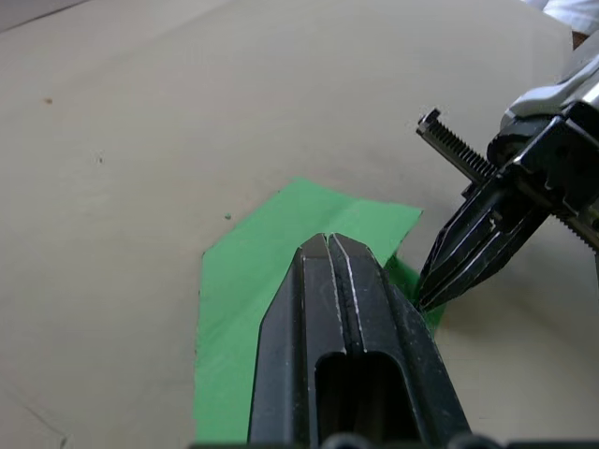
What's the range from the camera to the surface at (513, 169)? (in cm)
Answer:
Around 16.1 cm.
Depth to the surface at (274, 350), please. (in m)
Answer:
Looks like 0.061 m.
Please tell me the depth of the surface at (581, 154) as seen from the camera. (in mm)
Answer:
Depth: 150 mm.
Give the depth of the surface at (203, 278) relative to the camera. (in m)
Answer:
0.166 m or so.
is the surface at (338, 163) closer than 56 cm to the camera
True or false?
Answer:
True.
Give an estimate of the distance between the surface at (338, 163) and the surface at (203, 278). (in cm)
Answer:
11.3 cm or so.
